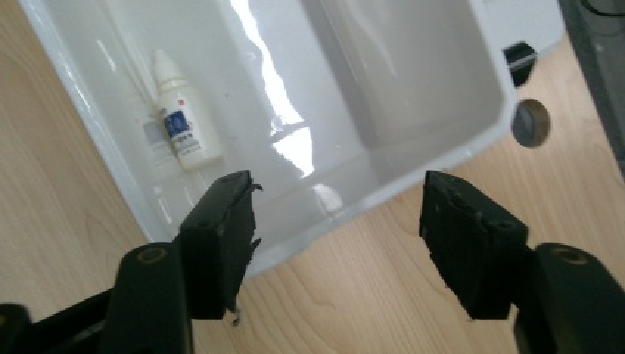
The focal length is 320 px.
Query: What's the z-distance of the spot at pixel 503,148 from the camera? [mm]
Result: 309 mm
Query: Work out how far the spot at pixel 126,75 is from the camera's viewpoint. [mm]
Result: 231 mm
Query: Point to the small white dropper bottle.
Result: 182,123
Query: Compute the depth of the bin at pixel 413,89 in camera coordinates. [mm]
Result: 237 mm
